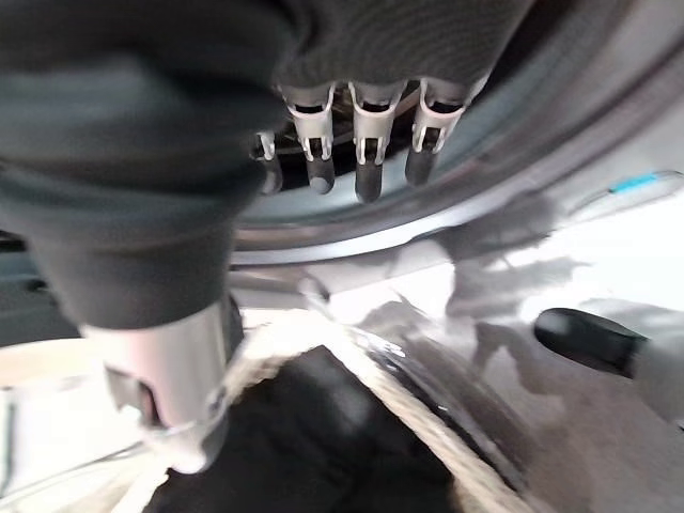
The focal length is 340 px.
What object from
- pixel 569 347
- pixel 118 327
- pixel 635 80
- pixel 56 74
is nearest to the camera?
pixel 56 74

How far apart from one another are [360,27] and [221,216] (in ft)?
0.12

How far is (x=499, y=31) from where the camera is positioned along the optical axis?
62mm

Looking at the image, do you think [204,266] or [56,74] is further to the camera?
[204,266]

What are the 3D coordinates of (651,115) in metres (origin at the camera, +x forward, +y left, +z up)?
(0.164, -0.160, 0.077)

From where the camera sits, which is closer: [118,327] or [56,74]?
[56,74]

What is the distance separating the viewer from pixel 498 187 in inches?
8.41

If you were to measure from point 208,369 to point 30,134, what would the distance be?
5.1cm

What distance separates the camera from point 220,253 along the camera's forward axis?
63mm

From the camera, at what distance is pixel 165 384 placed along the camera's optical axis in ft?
0.22

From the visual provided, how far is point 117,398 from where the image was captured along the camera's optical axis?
6.7 centimetres

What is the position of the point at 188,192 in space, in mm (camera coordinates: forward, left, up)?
(52, 21, 12)

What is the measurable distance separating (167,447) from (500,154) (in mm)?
209

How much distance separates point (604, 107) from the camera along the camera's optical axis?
166 millimetres

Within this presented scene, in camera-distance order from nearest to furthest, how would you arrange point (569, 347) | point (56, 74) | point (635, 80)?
point (56, 74), point (635, 80), point (569, 347)

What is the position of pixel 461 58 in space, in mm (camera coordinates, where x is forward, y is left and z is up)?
(66, -26, 42)

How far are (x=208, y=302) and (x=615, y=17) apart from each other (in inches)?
7.52

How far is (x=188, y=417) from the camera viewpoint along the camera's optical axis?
0.242 feet

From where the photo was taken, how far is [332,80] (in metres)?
0.07

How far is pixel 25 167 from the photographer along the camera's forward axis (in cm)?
4.5

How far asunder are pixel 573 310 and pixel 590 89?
0.41 meters

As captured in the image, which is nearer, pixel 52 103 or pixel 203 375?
pixel 52 103

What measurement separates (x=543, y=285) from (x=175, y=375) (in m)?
0.58
